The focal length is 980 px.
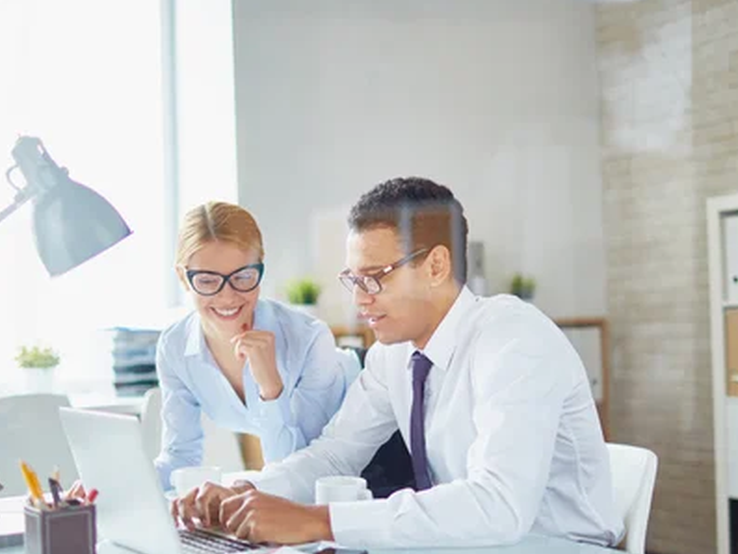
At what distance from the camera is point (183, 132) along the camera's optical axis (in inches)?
95.1

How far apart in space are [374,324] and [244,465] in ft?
4.22

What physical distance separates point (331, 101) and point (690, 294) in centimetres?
118

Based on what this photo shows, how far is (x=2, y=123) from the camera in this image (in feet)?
6.61

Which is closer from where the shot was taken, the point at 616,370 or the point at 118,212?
the point at 118,212

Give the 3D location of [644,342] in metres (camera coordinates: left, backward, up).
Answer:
(-0.78, -2.79, -0.19)

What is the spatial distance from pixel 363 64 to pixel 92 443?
1.72 metres

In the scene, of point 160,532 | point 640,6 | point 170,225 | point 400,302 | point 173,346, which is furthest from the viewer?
point 640,6

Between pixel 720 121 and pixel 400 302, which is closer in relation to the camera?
pixel 400 302

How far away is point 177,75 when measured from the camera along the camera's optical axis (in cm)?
243

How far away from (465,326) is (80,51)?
46.7 inches

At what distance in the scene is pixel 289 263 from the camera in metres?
2.65

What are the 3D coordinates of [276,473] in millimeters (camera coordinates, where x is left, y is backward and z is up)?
(140, -1475, -296)

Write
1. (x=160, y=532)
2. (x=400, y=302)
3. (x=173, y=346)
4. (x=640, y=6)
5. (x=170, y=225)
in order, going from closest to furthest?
(x=160, y=532) < (x=400, y=302) < (x=173, y=346) < (x=170, y=225) < (x=640, y=6)

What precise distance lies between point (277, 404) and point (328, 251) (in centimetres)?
84

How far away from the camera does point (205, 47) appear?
2490 mm

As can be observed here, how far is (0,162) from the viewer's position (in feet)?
6.51

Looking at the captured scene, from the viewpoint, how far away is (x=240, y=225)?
187cm

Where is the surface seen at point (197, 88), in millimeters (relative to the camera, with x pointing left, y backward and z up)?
(426, -2463, 469)

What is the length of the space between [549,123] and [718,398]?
92 centimetres

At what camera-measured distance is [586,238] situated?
9.21 ft

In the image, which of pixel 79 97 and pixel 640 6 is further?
pixel 640 6

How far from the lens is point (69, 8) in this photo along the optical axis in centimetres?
218
